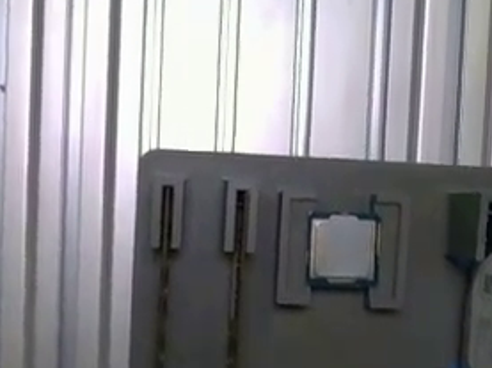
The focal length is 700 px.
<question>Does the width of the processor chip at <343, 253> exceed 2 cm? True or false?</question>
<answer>True.</answer>
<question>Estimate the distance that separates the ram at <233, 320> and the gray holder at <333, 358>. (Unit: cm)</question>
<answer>5.6</answer>
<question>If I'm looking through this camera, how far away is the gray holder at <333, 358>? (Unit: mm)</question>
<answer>363</answer>
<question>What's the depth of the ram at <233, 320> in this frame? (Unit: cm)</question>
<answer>35.8</answer>
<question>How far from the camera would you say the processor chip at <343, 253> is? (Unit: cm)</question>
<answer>34.9</answer>
